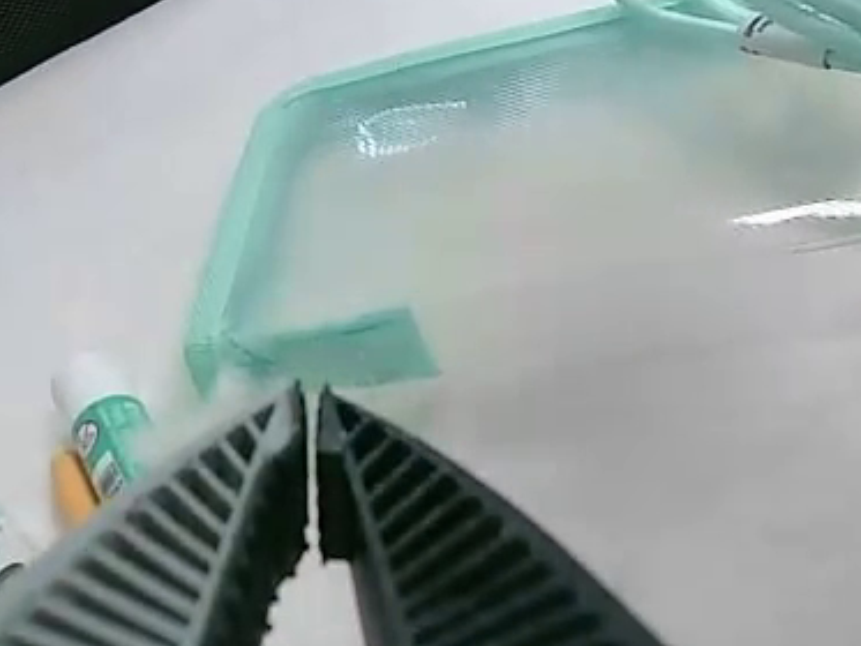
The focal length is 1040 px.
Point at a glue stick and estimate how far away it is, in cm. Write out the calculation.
Location: (95, 397)
Opposite edges: (72, 436), (142, 404)
Apparent size = √((142 − 72)² + (436 − 404)²) = 77 px
Physical size ≈ 1.7 cm
Distance = focal length × physical size / apparent size = 1040 × 1.7 / 77 = 23.0 cm
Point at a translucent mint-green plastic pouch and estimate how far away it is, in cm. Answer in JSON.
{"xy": [592, 185], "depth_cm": 27.7}
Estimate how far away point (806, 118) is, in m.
0.271
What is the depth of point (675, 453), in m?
0.216
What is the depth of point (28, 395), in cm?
28.2
